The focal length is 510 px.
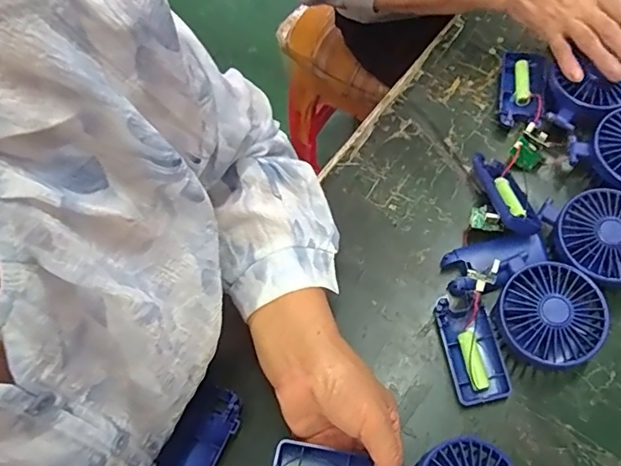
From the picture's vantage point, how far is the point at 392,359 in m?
0.432

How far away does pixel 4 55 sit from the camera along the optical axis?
8.64 inches

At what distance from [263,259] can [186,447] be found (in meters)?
0.169

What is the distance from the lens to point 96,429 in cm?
29.4

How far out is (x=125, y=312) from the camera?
27.5 cm

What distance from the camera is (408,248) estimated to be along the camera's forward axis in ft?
1.562

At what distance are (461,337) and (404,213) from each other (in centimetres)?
13.5

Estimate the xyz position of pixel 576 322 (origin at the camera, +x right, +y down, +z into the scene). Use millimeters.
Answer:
(214, 72, 384)

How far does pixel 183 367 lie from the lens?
0.339 m

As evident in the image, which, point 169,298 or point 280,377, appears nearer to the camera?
point 169,298

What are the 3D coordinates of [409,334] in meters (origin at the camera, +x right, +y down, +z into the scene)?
(0.087, 0.090, 0.439)

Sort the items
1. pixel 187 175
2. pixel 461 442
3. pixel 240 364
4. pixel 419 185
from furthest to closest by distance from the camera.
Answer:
pixel 419 185
pixel 240 364
pixel 461 442
pixel 187 175

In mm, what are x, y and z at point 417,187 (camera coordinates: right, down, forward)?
(106, -45, 500)

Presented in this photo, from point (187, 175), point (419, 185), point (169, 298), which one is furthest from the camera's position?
point (419, 185)

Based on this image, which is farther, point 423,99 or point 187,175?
point 423,99

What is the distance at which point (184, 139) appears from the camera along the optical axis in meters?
0.300

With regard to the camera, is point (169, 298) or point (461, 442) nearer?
point (169, 298)

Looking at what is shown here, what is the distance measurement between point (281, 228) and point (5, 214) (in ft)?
0.641

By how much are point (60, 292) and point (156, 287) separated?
0.063 metres

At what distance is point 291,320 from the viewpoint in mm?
363

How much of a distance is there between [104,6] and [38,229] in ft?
0.321

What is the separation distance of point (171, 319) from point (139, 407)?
0.062 meters

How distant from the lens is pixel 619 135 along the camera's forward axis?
0.449m
